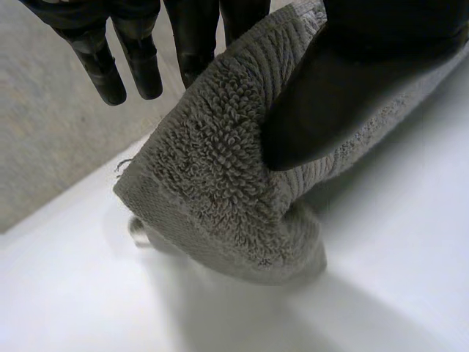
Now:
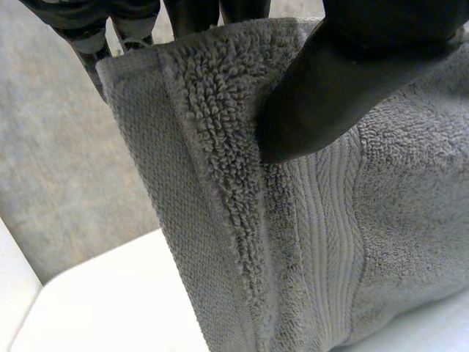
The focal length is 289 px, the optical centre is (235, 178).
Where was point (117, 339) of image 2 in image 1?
[22, 301]
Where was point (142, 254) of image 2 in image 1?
[59, 211]
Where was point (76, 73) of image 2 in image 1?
out of view
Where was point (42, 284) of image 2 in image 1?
out of view
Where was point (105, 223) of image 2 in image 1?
[8, 188]
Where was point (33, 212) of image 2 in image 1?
out of view
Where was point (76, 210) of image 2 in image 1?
out of view
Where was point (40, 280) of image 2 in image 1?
out of view
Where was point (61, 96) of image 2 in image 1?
out of view
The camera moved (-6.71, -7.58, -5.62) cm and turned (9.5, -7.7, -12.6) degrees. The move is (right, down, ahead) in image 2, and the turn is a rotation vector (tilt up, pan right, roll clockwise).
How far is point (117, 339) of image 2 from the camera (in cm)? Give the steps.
Same point in image 1: (22, 301)
Lens distortion: small
With the camera's turn undone = (22, 301) rotated by (-9.5, 7.7, 12.6) degrees = (39, 301)
Parallax in x = 39 - 117 = -78 px
Pixels from centre = 39 - 235 = -196 px
Depth = (focal length * move right - pixels from centre * move ahead) / parallax = (289 * (-6.71) - (-196) * (-5.62)) / (-78) = (-1939.19 - 1101.52) / (-78) = -3040.71 / (-78) = 39.0 cm
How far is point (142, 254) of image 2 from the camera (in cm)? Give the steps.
Same point in image 1: (59, 211)
Lens distortion: small
With the camera's turn undone = (59, 211) rotated by (-9.5, 7.7, 12.6) degrees = (97, 223)
Parallax in x = 97 - 142 = -45 px
Pixels from centre = 97 - 235 = -138 px
Depth = (focal length * move right - pixels from centre * move ahead) / parallax = (289 * (-6.71) - (-138) * (-5.62)) / (-45) = (-1939.19 - 775.56) / (-45) = -2714.75 / (-45) = 60.3 cm
